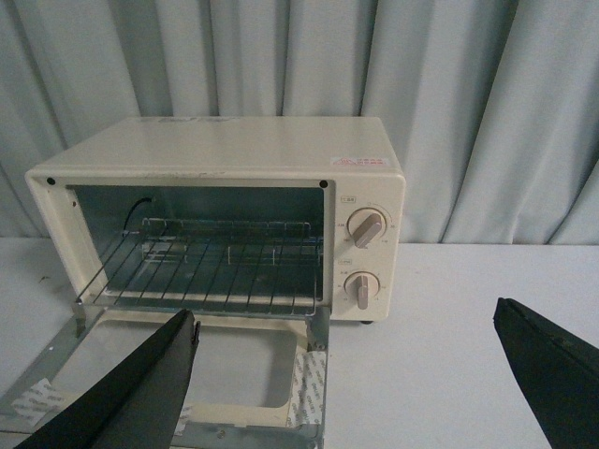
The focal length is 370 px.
Prompt: Need depth of the surface at column 174, row 122 from the camera.
Response: Approx. 48.5 cm.

Prompt: Identify whichever of the surface at column 388, row 74 and the surface at column 402, row 240 lies farther from the camera.
Response: The surface at column 402, row 240.

Prompt: How far does the camera sit from the surface at column 61, row 358?
Response: Approx. 40.9 cm.

